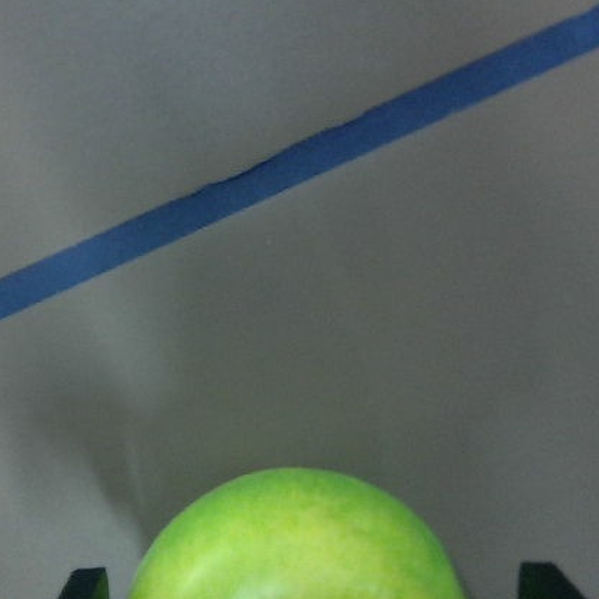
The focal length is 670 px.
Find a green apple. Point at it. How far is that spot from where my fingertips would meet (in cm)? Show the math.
Where the fingertips would meet: pixel (309, 580), depth ~ 16.0 cm
Green apple: pixel (297, 576), depth ~ 14.4 cm
Forward = object depth - fingertip depth = 14.4 - 16.0 = -1.6 cm
Right of the fingertips ~ -0.4 cm
Down from the fingertips ~ -0.7 cm
Straight-line distance = sqrt(forward**2 + right**2 + down**2) = sqrt((-1.6)**2 + (-0.4)**2 + (-0.7)**2) = 1.8 cm
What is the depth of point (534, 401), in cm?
17.6
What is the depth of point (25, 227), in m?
0.17
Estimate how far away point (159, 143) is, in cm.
17.3
